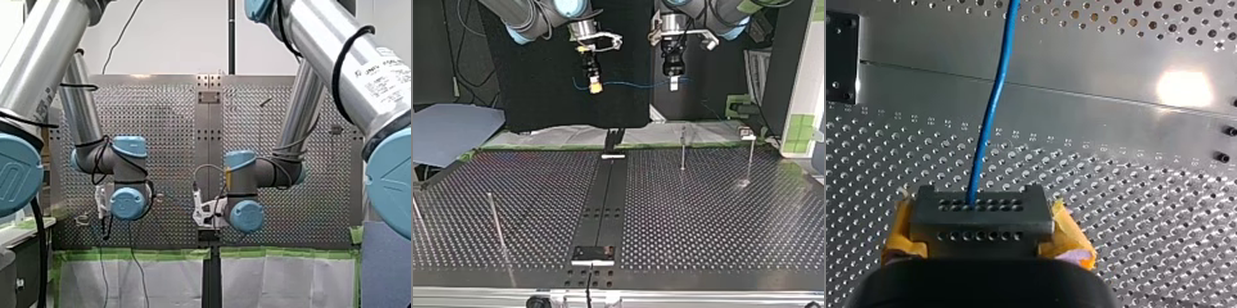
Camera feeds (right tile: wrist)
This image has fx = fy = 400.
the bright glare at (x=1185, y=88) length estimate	6cm
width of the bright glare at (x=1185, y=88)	4cm
